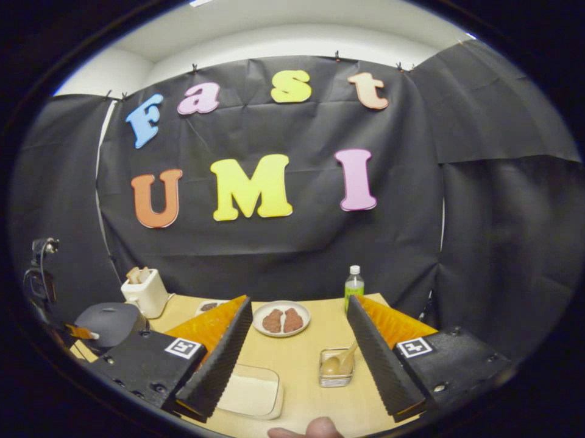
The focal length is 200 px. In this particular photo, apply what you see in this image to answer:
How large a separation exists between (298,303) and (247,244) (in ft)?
1.222

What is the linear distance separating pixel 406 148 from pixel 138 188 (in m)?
1.377

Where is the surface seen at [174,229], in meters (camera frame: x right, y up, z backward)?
(-0.571, -0.056, -0.828)

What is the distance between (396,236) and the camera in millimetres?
843

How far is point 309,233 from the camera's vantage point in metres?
0.860

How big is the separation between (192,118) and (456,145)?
1310mm

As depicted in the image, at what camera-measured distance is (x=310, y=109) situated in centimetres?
81.5

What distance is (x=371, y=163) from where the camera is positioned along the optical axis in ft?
2.706

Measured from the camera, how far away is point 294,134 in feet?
2.735

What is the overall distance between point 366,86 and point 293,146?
613 millimetres

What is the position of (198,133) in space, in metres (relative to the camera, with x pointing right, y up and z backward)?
(-0.462, 0.475, -0.797)

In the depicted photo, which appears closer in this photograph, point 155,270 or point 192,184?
point 155,270

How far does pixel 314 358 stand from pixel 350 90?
129.7 centimetres

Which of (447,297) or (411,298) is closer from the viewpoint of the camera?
(447,297)

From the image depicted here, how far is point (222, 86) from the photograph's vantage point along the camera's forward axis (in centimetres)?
76.9

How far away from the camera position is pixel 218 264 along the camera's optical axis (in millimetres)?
858

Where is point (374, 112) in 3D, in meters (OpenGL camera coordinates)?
(0.416, 0.629, -0.808)

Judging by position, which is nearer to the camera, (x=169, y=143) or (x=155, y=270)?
(x=155, y=270)

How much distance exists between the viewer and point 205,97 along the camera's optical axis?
2.520ft

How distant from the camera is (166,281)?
836 millimetres

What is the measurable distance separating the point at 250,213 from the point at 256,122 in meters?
0.489
